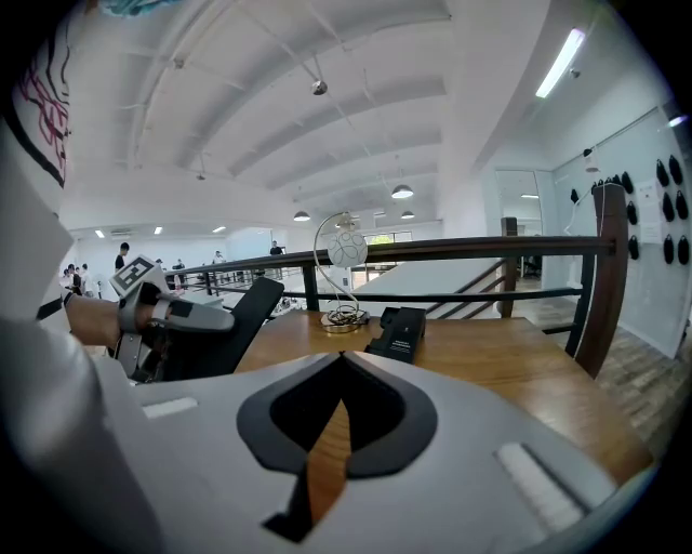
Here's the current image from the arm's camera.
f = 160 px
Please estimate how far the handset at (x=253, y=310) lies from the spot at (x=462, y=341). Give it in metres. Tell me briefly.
The distance from the handset at (x=253, y=310) to the spot at (x=462, y=341) is 0.534 metres.

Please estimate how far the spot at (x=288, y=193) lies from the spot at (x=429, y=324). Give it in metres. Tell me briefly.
The distance from the spot at (x=288, y=193) to the spot at (x=429, y=324) is 6.479 metres.

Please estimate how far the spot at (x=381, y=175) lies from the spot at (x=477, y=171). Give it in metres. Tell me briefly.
The distance from the spot at (x=381, y=175) to the spot at (x=477, y=171) is 3.156 metres.

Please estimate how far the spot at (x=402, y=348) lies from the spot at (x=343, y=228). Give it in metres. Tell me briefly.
The distance from the spot at (x=402, y=348) to the spot at (x=343, y=228) is 0.402 metres.

